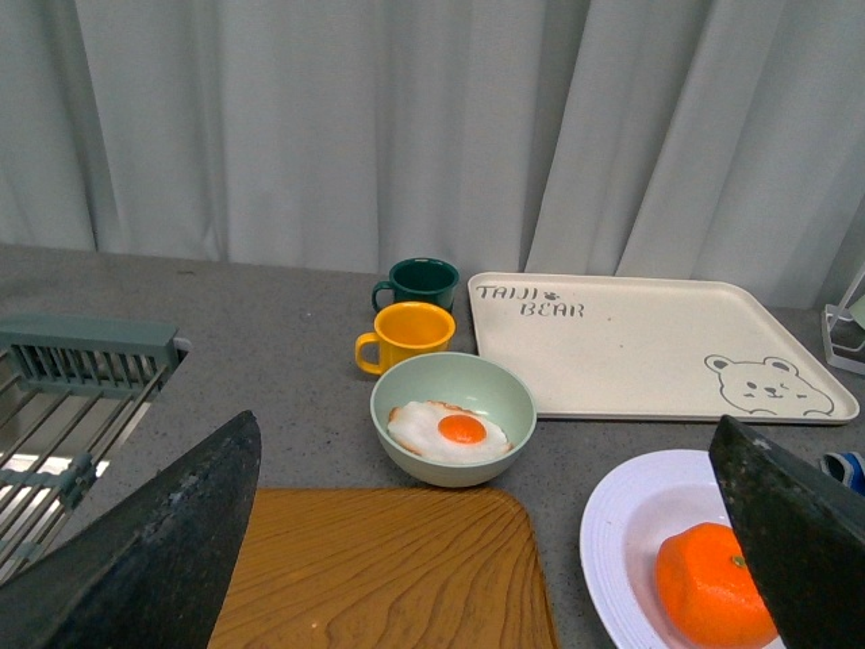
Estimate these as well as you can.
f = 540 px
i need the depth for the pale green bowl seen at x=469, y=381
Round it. 49 centimeters
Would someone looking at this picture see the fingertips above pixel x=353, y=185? no
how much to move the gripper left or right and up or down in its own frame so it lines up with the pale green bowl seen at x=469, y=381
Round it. 2 centimeters right / 22 centimeters down
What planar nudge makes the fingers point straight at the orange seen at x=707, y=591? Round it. 15 centimeters right / 22 centimeters down
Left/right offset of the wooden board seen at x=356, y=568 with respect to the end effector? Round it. 6 centimeters left
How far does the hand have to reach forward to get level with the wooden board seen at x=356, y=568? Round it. 15 centimeters
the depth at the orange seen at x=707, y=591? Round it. 32 centimeters
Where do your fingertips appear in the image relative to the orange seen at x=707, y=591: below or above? above
